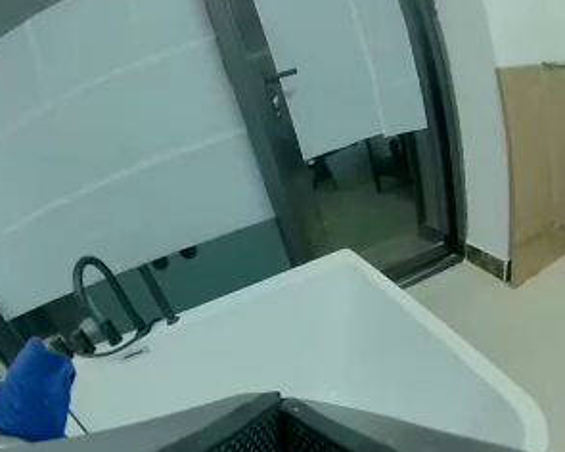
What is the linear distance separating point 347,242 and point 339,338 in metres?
0.591

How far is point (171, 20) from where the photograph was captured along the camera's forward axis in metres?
0.968

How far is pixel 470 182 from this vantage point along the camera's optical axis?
1257 millimetres

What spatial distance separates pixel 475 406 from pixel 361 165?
1.065 meters

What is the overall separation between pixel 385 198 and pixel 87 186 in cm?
131.1

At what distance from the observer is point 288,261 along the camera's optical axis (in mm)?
1334

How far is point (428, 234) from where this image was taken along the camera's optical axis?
1.445m

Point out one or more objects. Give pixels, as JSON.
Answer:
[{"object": "blue cloth", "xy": [33, 391]}]

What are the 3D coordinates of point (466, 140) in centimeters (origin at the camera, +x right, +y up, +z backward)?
(84.6, 41.5, -119.6)

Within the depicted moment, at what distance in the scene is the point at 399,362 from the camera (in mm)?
550

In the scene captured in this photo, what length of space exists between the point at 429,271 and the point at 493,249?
0.346m

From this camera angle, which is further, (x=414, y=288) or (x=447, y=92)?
(x=414, y=288)

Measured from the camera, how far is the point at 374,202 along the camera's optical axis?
4.322ft

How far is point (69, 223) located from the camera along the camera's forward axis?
1084 millimetres

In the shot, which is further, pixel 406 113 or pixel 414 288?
pixel 414 288

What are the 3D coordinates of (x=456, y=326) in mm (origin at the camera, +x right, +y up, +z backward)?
(756, -422, -1081)

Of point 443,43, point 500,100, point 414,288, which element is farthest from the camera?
point 414,288

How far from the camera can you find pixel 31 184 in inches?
39.66
